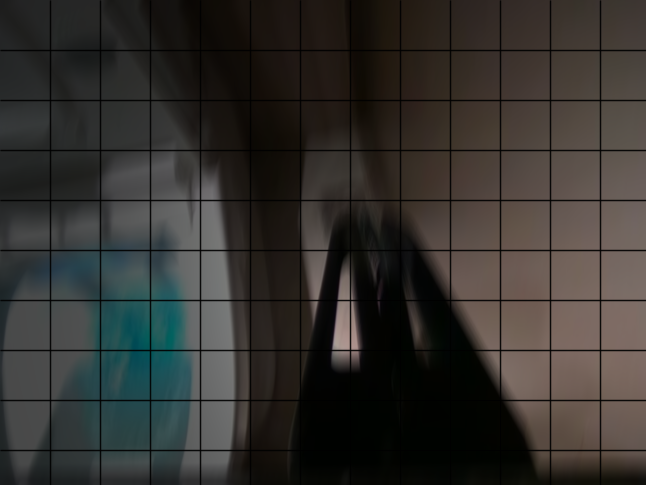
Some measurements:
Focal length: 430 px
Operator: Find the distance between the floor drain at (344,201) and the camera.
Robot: 93.6 cm
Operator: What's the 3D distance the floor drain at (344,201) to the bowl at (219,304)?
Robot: 53.0 cm
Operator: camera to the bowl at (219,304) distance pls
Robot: 45.3 cm
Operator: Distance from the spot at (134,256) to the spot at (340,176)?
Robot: 49.8 cm
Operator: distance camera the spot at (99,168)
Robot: 46.5 cm
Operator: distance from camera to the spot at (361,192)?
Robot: 93.8 cm
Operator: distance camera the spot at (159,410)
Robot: 60.5 cm
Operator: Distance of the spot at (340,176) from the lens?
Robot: 96.0 cm
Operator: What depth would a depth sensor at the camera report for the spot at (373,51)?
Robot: 68.5 cm
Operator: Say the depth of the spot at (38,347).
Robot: 59.9 cm
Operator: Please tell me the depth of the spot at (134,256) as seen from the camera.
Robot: 59.6 cm
